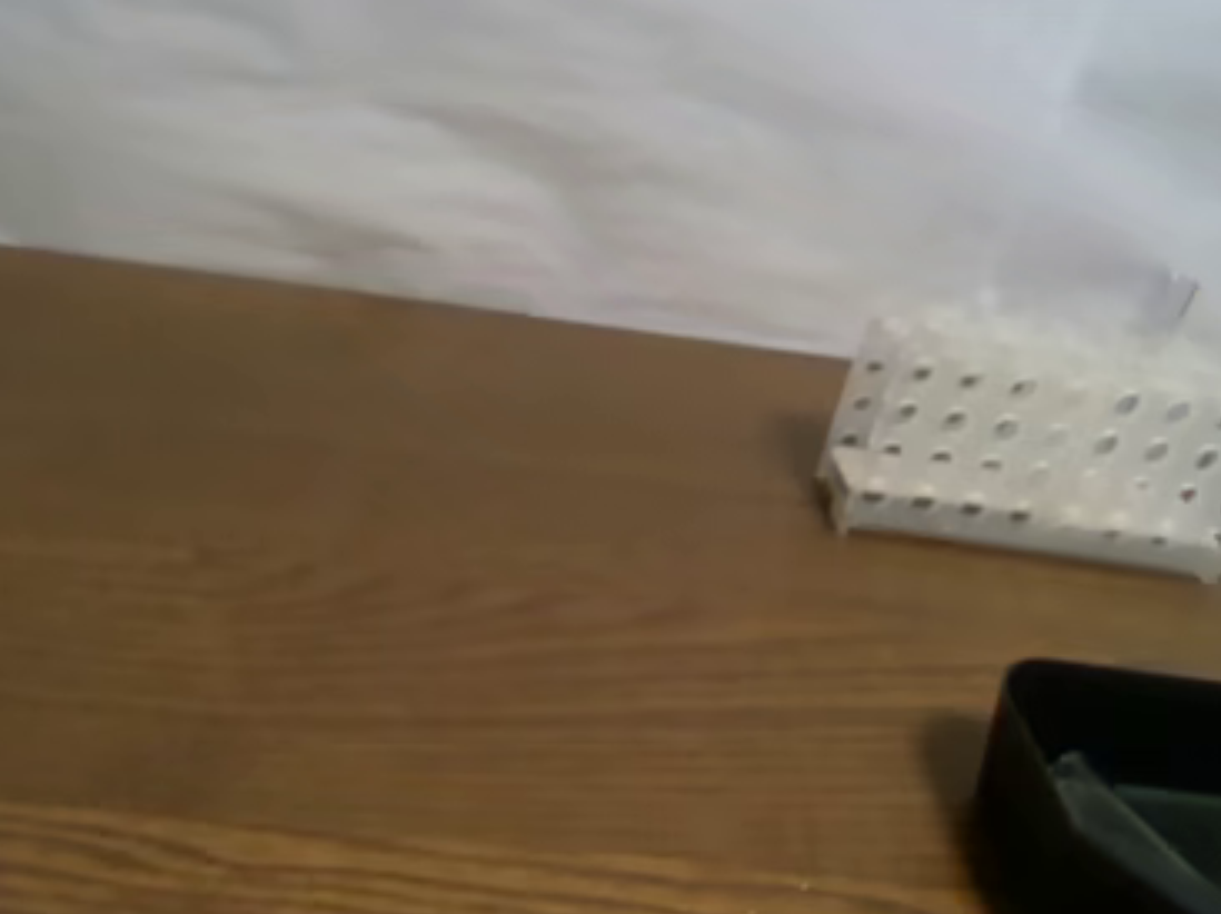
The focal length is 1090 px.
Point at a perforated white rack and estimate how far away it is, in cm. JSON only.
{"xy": [1029, 438], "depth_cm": 46.4}
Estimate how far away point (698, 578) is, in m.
0.438
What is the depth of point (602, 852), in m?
0.315
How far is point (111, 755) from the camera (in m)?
0.321
